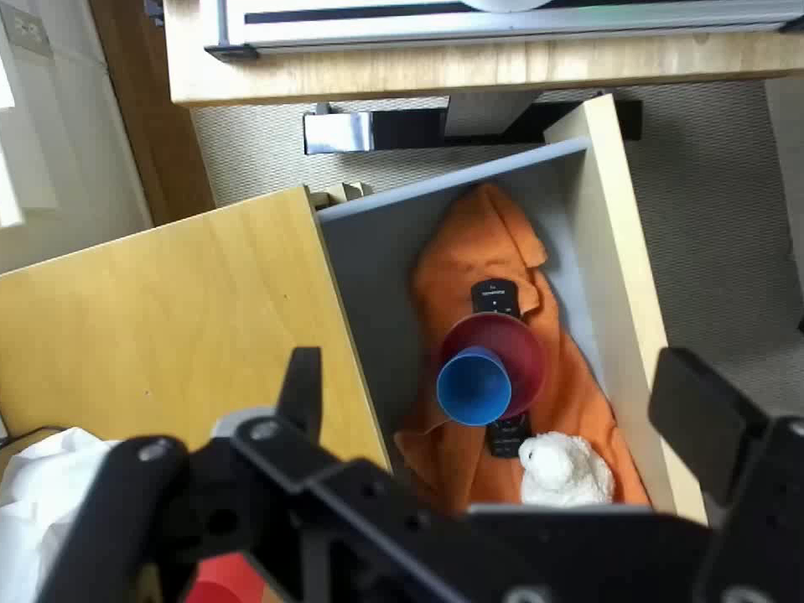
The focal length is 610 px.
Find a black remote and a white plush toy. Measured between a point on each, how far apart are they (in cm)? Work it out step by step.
Black remote: pixel (495, 294), depth ~ 71.1 cm
White plush toy: pixel (565, 471), depth ~ 66.7 cm
Difference in the image plane ~ 20.4 cm
Depth difference = 71.1 - 66.7 = 4.4 cm
Total distance = sqrt(difference in the image plane**2 + depth difference**2) = sqrt(20.4**2 + 4.4**2) = 20.9 cm
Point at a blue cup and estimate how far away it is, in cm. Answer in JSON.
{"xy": [473, 387], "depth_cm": 68.0}
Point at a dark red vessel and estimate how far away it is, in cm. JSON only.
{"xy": [531, 361], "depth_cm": 68.8}
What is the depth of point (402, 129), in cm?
114.1
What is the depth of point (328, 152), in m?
1.145
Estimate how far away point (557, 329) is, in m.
0.729
